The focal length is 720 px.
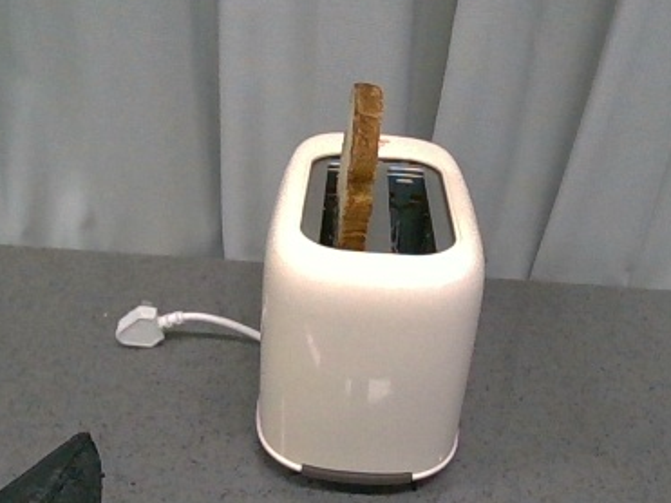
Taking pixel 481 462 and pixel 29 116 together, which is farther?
pixel 29 116

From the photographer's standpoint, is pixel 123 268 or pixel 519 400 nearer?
pixel 519 400

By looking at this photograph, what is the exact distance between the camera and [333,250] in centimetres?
40.4

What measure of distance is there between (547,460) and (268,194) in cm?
36.2

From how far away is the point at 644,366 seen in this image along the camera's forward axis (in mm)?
615

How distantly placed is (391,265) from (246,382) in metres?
0.214

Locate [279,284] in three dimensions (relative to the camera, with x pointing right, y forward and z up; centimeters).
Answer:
(-3.2, 40.9, -1.9)

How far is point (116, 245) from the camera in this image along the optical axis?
751mm

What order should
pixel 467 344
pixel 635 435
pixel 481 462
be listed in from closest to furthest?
pixel 467 344, pixel 481 462, pixel 635 435

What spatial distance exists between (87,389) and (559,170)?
0.464 m

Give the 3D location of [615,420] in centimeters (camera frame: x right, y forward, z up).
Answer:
(21.7, 54.7, -13.1)

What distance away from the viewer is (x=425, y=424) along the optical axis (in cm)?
43.9

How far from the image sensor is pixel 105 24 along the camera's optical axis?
64.4 cm

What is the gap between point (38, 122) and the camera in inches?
27.48

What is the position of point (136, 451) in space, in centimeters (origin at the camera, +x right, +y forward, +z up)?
(-13.8, 48.7, -13.8)

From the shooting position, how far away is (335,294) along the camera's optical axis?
1.299 feet

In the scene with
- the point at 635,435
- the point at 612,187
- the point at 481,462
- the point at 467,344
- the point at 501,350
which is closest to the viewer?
the point at 467,344

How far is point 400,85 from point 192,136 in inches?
7.85

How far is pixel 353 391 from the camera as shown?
0.422 m

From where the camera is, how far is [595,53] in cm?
64.1

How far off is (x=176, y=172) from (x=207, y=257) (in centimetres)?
9.5

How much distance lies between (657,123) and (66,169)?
0.552 metres

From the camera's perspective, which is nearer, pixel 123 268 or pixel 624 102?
pixel 624 102
